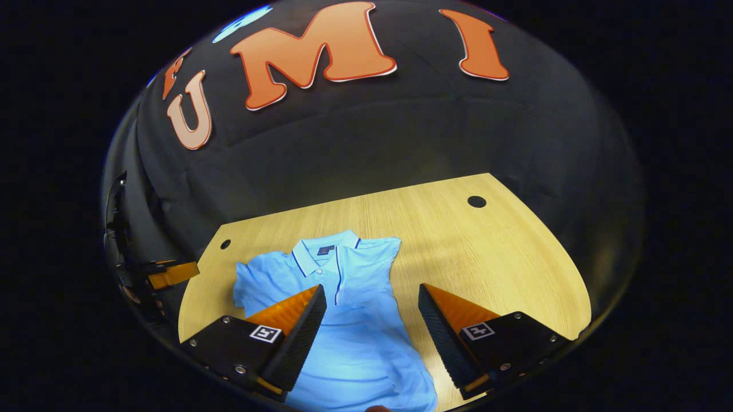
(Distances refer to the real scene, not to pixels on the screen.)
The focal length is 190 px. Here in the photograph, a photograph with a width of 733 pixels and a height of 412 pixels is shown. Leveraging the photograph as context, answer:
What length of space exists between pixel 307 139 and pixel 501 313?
1.918ft

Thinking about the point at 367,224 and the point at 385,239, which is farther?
the point at 367,224

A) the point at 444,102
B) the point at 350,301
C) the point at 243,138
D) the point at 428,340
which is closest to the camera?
the point at 428,340

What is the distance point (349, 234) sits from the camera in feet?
1.376

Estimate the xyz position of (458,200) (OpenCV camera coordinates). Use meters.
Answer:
(0.247, -0.033, 0.451)

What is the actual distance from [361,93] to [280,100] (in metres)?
0.190

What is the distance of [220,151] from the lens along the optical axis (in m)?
0.396

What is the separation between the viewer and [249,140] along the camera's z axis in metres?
0.388

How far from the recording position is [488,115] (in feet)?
1.127

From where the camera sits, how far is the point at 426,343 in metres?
0.194

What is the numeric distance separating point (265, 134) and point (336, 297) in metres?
0.462

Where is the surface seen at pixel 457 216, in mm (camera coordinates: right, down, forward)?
(218, 15, 406)

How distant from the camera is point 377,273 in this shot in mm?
320

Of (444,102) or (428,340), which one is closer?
(428,340)

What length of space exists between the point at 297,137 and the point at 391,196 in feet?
1.069

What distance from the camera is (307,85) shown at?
298mm

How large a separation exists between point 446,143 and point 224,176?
701mm

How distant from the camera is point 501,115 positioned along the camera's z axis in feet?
1.097

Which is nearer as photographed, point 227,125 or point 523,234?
point 523,234

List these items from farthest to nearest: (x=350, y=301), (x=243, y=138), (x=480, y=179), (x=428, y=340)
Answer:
(x=480, y=179) → (x=243, y=138) → (x=350, y=301) → (x=428, y=340)

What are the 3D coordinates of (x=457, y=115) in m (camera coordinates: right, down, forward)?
(0.226, -0.272, 0.361)

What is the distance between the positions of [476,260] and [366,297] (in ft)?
0.722

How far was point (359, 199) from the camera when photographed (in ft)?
1.832
